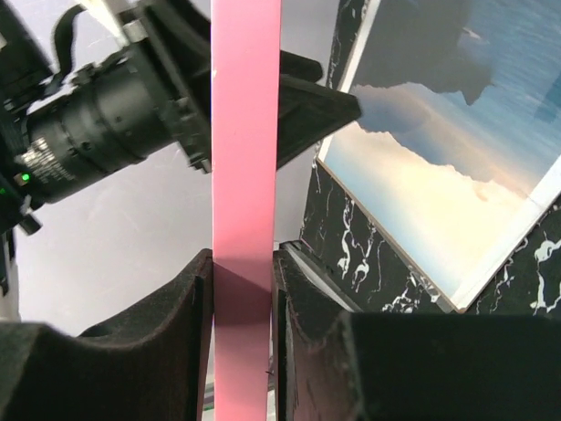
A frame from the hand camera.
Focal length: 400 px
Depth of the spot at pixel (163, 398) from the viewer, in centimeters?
6.7 centimeters
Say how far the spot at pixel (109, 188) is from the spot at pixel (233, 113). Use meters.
0.479 meters
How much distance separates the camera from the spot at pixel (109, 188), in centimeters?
53.8 centimeters
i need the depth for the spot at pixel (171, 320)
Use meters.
0.078 meters
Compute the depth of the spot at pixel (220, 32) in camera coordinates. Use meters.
0.107 meters
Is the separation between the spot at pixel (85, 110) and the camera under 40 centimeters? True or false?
True
